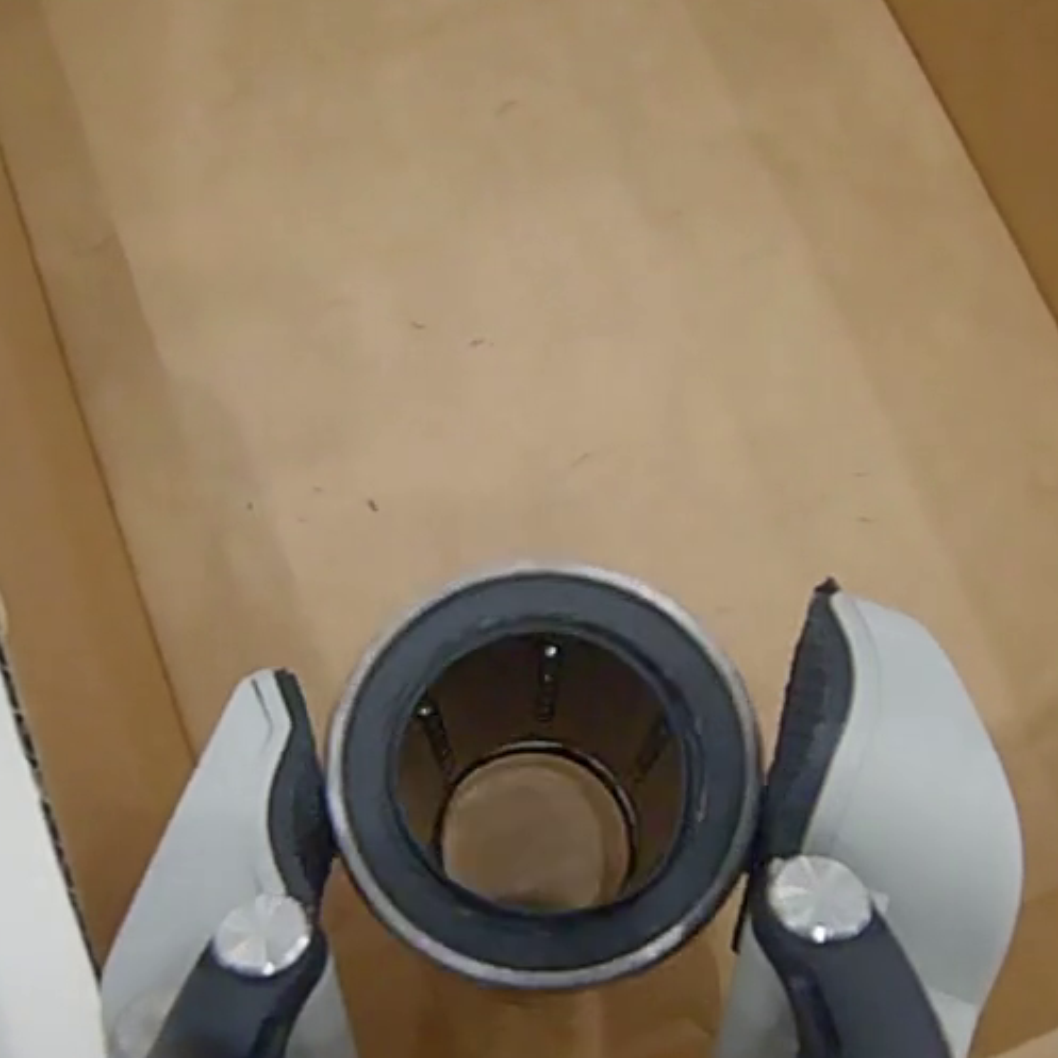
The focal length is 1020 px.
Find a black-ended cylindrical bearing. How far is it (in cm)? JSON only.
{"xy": [552, 861], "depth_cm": 19.3}
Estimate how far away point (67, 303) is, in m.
0.214
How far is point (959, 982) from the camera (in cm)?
9.3
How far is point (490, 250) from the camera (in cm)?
21.8
